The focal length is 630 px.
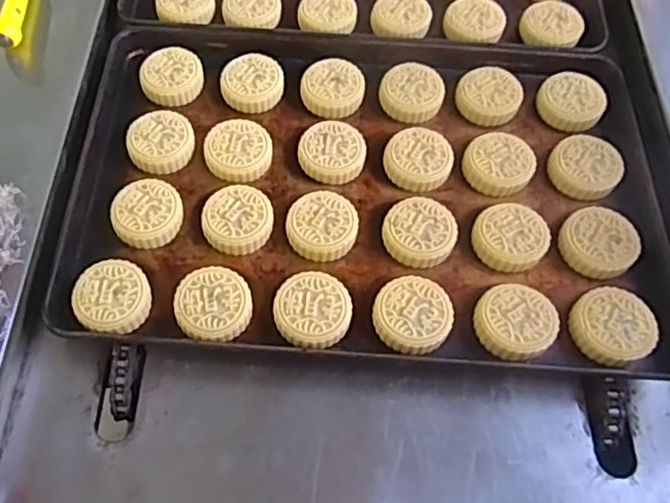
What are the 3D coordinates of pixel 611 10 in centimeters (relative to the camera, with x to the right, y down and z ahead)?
(34.1, -29.9, 82.3)

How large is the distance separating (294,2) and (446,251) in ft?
1.35

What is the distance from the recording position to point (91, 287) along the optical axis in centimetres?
57.4

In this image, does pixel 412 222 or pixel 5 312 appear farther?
pixel 412 222

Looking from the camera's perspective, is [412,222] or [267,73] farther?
[267,73]

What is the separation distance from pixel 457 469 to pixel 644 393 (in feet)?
0.65

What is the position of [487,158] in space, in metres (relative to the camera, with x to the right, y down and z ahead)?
(0.162, -0.099, 0.695)

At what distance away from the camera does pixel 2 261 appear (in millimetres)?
553

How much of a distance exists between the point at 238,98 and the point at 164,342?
0.996 ft

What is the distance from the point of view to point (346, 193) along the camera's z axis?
0.69m

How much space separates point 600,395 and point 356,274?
9.87 inches

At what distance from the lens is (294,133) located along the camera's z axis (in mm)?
717

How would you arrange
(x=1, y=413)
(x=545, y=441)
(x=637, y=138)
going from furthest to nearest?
(x=637, y=138) → (x=545, y=441) → (x=1, y=413)

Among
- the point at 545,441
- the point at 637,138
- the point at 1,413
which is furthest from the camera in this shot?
the point at 637,138

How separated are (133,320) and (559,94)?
0.53 m

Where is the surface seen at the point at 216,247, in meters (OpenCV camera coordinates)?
(-0.120, -0.004, 0.628)

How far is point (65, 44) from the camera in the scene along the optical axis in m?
0.71

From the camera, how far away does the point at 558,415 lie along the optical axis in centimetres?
60.6

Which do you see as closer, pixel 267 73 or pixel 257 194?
pixel 257 194

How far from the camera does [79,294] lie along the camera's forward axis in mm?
571

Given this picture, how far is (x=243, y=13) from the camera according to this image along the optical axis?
774 millimetres

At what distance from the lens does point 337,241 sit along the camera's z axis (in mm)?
629

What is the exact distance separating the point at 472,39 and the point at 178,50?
0.36 metres
